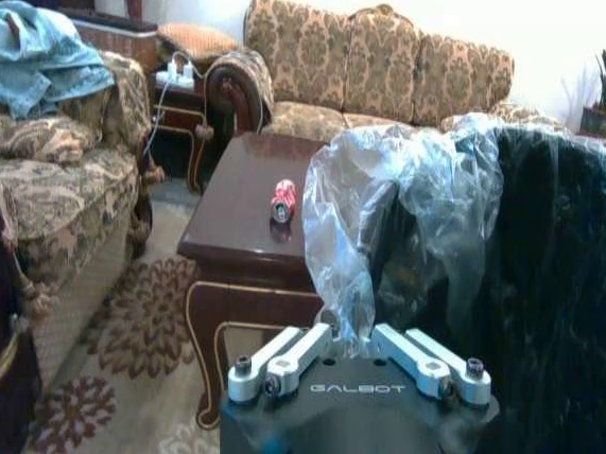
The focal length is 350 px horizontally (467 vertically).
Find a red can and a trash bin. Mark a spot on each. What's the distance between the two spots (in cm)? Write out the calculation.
Red can: pixel (283, 204), depth ~ 97.7 cm
Trash bin: pixel (505, 239), depth ~ 23.7 cm
Gap in the image plane ~ 25.0 cm
Depth gap = 97.7 - 23.7 = 74.0 cm
Distance = sqrt(gap in the image plane**2 + depth gap**2) = sqrt(25.0**2 + 74.0**2) = 78.1 cm
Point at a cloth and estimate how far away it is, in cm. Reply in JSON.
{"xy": [40, 64], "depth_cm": 119.2}
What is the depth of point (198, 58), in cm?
214.7
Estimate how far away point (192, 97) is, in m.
2.003
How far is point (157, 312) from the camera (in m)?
1.403
